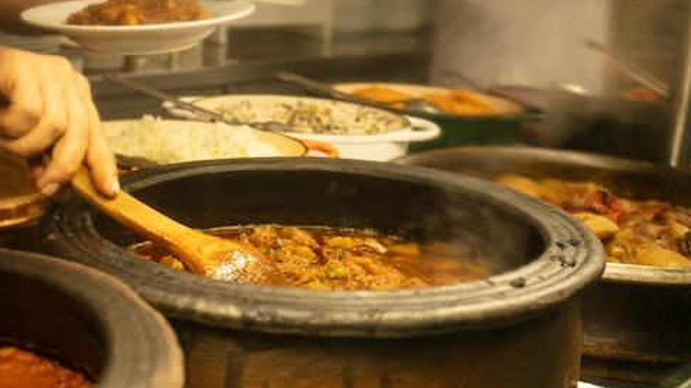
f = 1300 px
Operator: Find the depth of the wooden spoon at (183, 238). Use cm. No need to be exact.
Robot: 88
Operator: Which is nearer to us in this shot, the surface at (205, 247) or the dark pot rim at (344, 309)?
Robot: dark pot rim at (344, 309)
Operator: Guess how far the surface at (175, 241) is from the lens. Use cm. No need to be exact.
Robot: 87
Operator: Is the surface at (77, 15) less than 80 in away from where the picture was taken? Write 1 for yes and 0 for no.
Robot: 1
